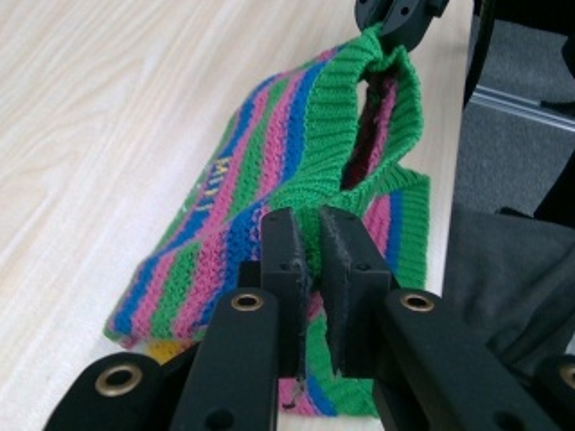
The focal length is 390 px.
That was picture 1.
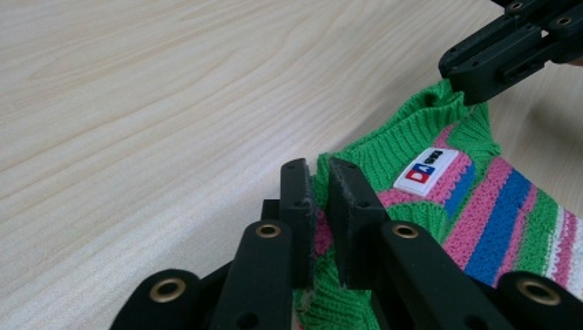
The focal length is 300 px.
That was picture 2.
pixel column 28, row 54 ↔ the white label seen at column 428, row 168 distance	226 mm.
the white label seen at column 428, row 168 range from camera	116 mm.
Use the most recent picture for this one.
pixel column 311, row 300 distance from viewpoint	95 mm.
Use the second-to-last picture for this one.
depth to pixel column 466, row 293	324 mm.
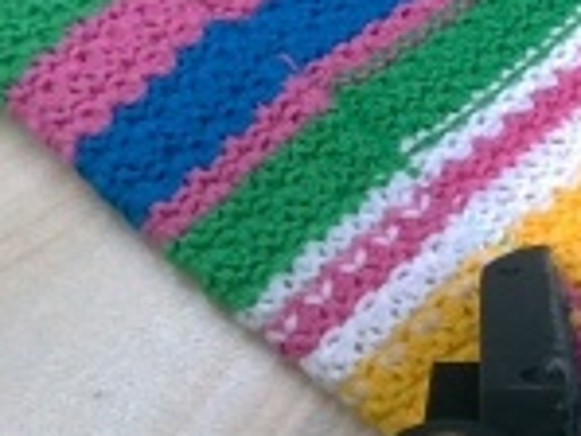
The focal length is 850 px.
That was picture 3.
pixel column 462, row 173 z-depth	104 mm.
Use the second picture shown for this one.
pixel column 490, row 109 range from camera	228 mm.
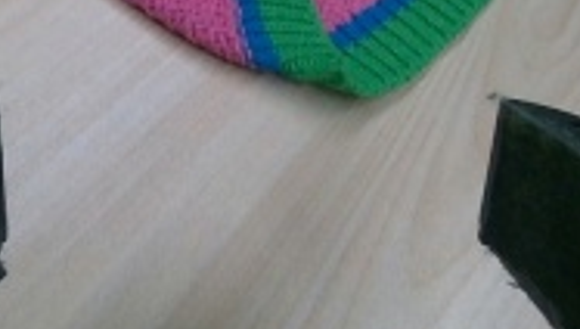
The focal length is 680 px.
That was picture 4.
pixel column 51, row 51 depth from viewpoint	159 mm.
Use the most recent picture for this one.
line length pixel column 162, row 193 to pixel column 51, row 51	47 mm.
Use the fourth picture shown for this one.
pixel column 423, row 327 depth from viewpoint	156 mm.
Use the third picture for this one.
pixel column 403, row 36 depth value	132 mm.
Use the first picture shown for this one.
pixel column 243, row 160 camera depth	174 mm.
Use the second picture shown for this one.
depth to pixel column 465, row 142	172 mm.
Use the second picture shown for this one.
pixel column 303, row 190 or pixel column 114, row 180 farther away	Pixel column 114, row 180.
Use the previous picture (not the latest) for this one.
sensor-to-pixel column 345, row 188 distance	109 mm.
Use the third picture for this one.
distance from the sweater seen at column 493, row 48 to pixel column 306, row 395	60 mm.
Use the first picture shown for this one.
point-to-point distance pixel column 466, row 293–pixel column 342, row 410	193 mm.
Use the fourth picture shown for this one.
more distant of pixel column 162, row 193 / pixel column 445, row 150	Pixel column 445, row 150.
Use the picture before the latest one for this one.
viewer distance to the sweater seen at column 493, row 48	130 mm.
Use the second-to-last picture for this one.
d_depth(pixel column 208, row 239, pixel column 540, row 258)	31 mm.
